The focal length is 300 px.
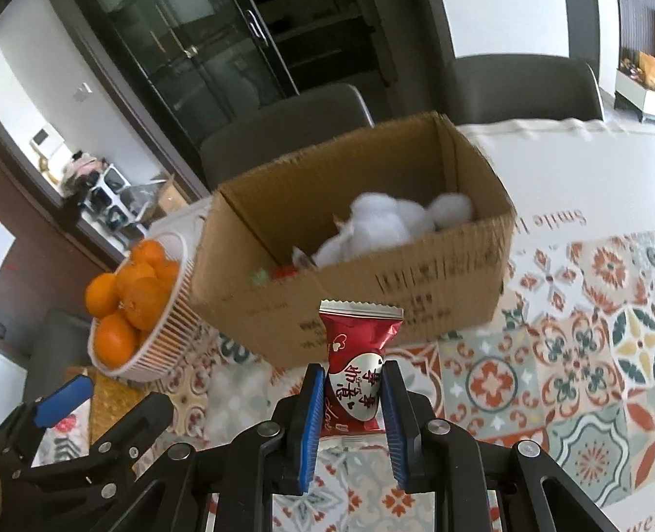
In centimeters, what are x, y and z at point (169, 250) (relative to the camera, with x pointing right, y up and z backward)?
(-28.0, 3.3, -47.9)

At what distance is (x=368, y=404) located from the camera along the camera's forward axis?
4.15 inches

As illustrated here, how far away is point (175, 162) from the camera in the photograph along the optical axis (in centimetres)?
150.7

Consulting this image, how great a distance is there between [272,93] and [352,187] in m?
1.289

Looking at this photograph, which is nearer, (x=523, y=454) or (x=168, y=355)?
(x=523, y=454)

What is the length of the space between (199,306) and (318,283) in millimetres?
90

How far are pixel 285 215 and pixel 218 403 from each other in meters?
0.239

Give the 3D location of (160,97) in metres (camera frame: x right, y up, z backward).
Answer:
(-0.902, 0.916, -1.235)

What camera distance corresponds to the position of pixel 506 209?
160mm

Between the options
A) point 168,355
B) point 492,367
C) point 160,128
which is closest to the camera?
point 492,367

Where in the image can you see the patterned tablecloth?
(613, 348)

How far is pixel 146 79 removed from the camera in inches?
44.50

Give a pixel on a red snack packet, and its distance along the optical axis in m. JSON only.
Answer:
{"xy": [356, 353], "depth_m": 0.112}

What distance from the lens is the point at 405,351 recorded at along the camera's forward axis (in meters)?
0.279

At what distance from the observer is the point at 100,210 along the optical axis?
4.697 feet

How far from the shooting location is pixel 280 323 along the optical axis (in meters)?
0.225

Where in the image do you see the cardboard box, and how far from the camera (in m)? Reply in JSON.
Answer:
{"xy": [395, 290], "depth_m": 0.200}

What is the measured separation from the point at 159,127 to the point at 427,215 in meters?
1.709

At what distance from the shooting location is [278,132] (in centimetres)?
54.7

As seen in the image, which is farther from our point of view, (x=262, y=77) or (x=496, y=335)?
(x=262, y=77)
